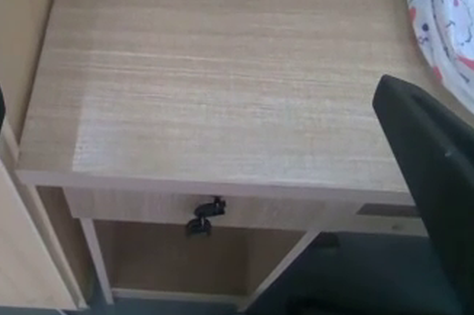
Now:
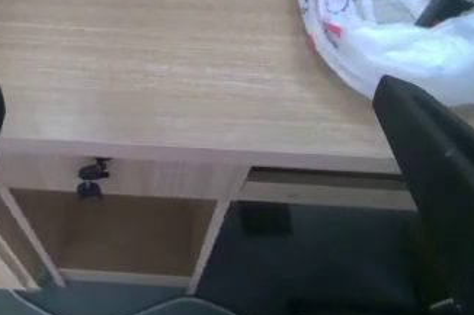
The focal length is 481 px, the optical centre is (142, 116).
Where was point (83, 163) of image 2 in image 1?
[200, 201]
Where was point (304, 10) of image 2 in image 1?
[423, 40]
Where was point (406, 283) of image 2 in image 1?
[459, 300]
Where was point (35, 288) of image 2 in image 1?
[84, 306]
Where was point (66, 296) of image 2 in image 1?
[114, 314]
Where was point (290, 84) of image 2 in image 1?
hidden
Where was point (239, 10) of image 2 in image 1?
[347, 38]
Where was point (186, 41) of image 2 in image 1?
[299, 72]
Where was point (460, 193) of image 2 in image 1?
on the gripper
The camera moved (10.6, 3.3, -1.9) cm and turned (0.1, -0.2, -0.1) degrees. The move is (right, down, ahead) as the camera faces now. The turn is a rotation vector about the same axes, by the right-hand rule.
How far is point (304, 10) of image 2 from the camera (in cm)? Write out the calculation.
Same point in image 1: (423, 40)
Lens distortion: small
With the camera's turn undone = (423, 40) rotated by (-0.1, 0.2, 0.1) degrees = (425, 41)
Parallax in x = 425 − 304 = 121 px
Pixels from centre = 425 − 142 = 283 px
Depth = (focal length × move right − pixels from centre × move ahead) / parallax = (481 × 10.6 − 283 × (-1.9)) / 121 = (5098.6 − (-537.7)) / 121 = 5636.3 / 121 = 46.6 cm
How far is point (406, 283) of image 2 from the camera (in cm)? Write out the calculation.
Same point in image 1: (459, 300)
Lens distortion: small
With the camera's turn undone = (459, 300) rotated by (-0.1, 0.2, 0.1) degrees = (461, 302)
Parallax in x = 461 − 406 = 55 px
Pixels from centre = 461 − 142 = 319 px
Depth = (focal length × move right − pixels from centre × move ahead) / parallax = (481 × 10.6 − 319 × (-1.9)) / 55 = (5098.6 − (-606.1)) / 55 = 5704.7 / 55 = 103.7 cm
